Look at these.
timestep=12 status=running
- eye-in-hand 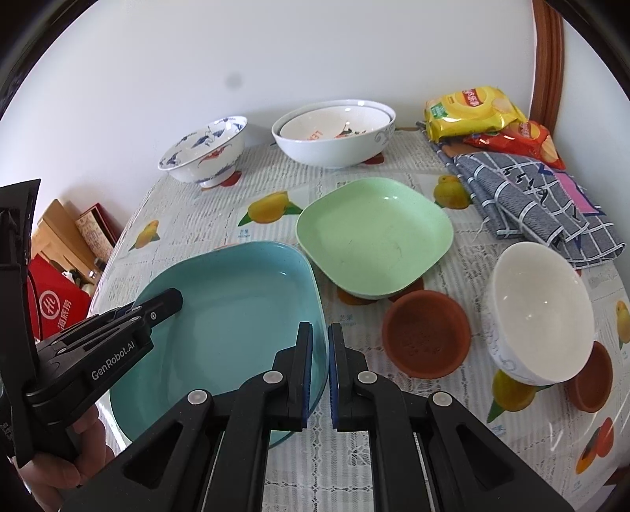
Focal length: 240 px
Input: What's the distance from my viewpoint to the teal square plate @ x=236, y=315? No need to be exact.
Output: 15 centimetres from the camera.
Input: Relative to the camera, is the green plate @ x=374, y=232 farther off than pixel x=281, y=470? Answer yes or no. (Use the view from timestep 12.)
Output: yes
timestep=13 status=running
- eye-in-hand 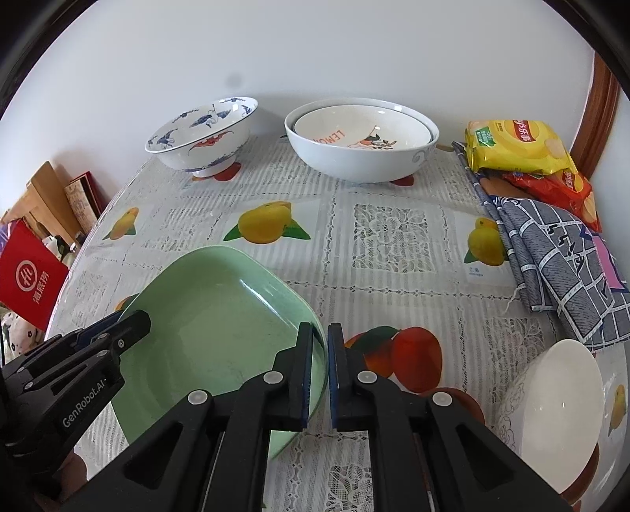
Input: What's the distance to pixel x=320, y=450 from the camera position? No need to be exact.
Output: The camera is 14 centimetres from pixel x=320, y=450.
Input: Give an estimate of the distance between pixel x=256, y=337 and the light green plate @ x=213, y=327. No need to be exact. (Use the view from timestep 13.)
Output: ~3 centimetres
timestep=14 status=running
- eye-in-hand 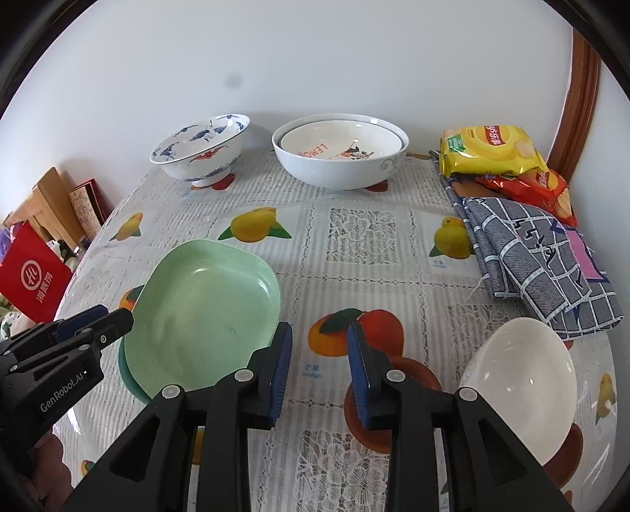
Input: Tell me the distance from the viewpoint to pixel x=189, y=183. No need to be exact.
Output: I'd estimate 38 centimetres.
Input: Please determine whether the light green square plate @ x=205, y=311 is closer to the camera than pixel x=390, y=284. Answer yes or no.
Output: yes
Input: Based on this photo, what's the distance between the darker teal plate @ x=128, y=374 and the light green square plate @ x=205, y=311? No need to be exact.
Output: Best guess: 10 centimetres.
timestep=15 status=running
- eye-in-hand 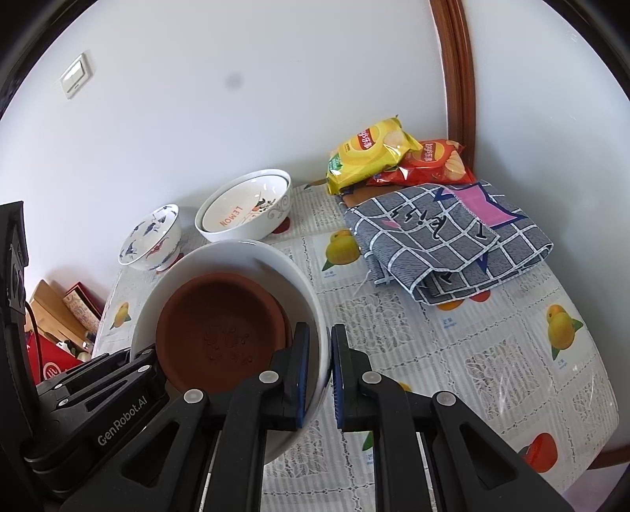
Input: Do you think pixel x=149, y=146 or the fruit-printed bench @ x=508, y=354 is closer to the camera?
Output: Going with the fruit-printed bench @ x=508, y=354.
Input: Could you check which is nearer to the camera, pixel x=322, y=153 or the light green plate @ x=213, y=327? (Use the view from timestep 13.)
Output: Going with the light green plate @ x=213, y=327.
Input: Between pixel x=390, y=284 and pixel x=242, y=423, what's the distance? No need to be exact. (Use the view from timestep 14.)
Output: ~20 centimetres
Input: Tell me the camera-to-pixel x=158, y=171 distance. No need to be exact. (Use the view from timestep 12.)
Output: Estimated at 49 centimetres.
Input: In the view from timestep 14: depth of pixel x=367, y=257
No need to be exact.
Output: Roughly 26 centimetres.
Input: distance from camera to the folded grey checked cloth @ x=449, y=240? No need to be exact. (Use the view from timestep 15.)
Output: Estimated at 29 centimetres.
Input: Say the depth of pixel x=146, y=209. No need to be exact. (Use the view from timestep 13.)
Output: Close to 29 centimetres.
